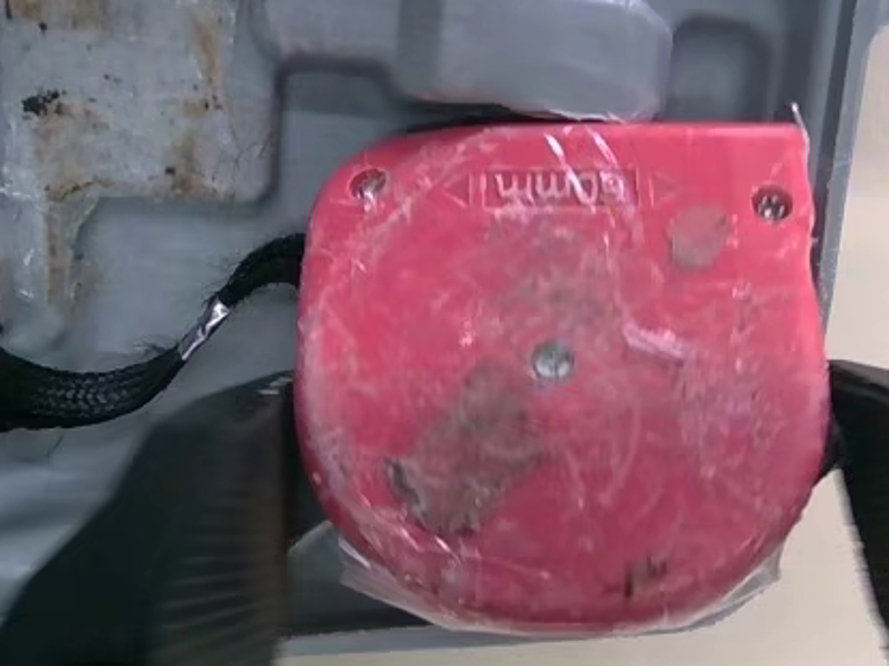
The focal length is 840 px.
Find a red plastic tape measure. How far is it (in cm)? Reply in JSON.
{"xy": [564, 365], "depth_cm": 8.7}
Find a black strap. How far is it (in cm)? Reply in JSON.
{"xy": [16, 392], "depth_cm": 9.1}
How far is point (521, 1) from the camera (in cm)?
9.5
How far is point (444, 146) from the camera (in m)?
0.091
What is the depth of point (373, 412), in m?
0.086
